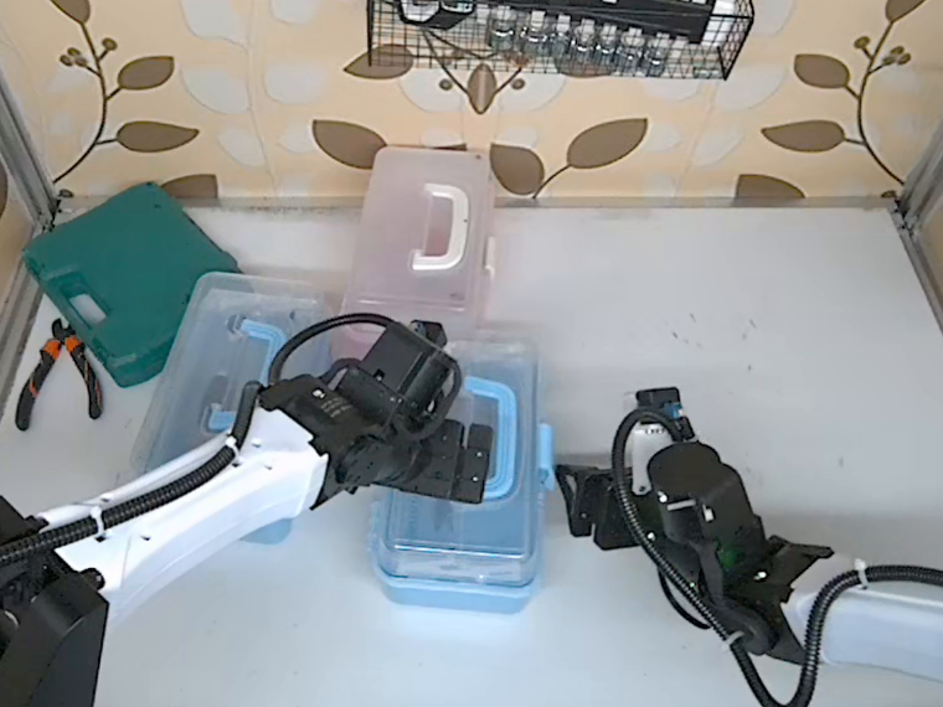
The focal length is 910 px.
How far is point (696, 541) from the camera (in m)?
0.699
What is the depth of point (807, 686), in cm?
58.7
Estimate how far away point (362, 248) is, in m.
1.023
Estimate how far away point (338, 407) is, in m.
0.621
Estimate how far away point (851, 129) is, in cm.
117.1
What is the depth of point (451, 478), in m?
0.760
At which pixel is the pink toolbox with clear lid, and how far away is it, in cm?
(424, 241), 102.3 cm
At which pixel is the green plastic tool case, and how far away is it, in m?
(139, 257), 1.112 m
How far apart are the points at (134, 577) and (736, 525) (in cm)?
44.3
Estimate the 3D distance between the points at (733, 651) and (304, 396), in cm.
35.7
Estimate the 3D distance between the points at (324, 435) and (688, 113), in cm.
75.0
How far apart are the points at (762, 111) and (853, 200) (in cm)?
22.5
